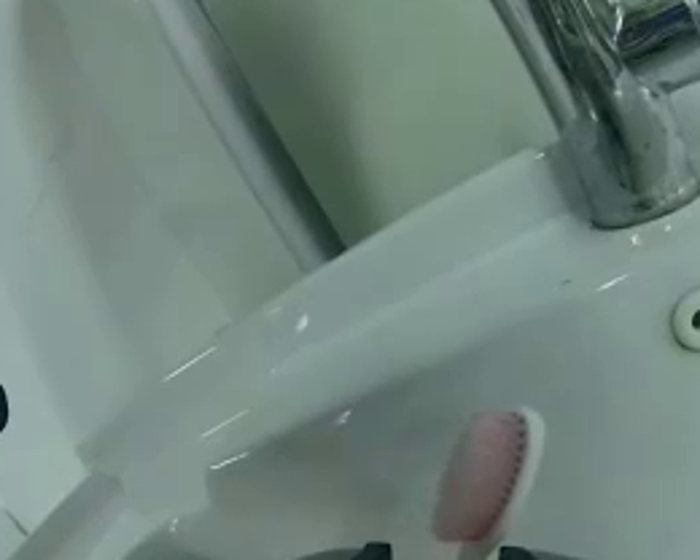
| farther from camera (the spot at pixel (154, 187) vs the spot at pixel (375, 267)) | The spot at pixel (154, 187) |
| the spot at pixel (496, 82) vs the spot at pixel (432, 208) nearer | The spot at pixel (432, 208) |
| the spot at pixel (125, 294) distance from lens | 32.7 cm |
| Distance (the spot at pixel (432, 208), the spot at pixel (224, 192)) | 19.9 cm |
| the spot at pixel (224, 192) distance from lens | 34.6 cm |
